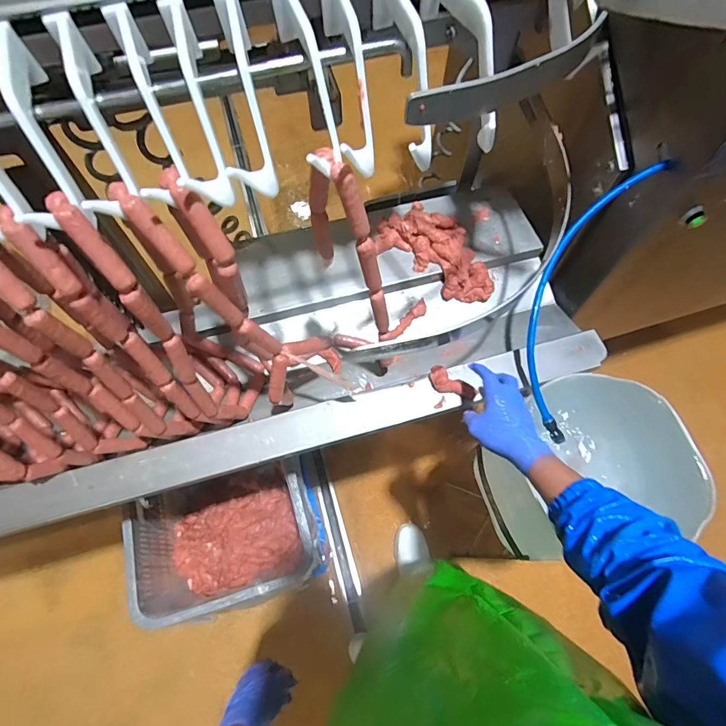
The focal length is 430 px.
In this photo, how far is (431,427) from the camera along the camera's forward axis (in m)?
1.44

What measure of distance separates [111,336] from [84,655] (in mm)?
1397

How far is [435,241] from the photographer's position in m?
0.84

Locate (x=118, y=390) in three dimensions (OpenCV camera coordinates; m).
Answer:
(-0.327, 0.037, 0.571)

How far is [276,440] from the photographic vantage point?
72.9cm

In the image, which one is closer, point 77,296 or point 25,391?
point 77,296

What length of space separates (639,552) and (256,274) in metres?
0.77

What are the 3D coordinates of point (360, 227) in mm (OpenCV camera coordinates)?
(-3, -153, 480)

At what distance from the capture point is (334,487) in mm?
1433

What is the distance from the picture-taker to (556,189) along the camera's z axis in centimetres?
71.5

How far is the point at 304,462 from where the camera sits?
1.45 metres

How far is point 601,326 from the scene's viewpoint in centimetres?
105.0

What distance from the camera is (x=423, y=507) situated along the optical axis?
4.601 feet

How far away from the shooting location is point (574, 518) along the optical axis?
449 mm

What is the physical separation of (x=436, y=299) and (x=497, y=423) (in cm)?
36.4

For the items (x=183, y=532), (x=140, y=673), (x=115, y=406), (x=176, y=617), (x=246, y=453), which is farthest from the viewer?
(x=140, y=673)

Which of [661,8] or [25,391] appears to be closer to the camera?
[661,8]

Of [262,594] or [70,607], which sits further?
[70,607]

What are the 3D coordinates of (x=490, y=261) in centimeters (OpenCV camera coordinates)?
(26.3, -21.0, 88.1)

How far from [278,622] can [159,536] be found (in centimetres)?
54.9

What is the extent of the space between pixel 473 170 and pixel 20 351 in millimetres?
861

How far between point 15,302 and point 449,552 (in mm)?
1312

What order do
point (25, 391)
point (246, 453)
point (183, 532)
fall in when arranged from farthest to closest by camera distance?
point (183, 532), point (246, 453), point (25, 391)
